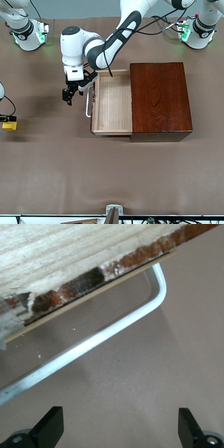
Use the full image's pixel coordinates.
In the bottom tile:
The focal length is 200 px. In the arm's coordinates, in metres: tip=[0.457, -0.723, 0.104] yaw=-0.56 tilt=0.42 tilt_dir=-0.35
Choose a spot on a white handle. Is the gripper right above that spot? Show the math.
White handle: at (84, 345)
Going straight down, the gripper lands at: (91, 394)
Error right in the image ≈ -0.030 m
Error up in the image ≈ 0.064 m
Image right, in the arm's axes = (cos(yaw), sin(yaw)) = (cos(-0.56), sin(-0.56)) = (0.847, -0.531)
Image up, in the arm's axes = (-sin(yaw), cos(yaw)) = (0.531, 0.847)
Move = error right * image right + error up * image up = -0.030 * (0.847, -0.531) + 0.064 * (0.531, 0.847) = (0.009, 0.070) m
Target = tip + move = (0.457, -0.723) + (0.009, 0.070) = (0.466, -0.653) m
Length of the move = sqrt(0.009^2 + 0.070^2) = 0.071 m
Lined up (within 0.02 m)? 0.071 >= 0.02, so no
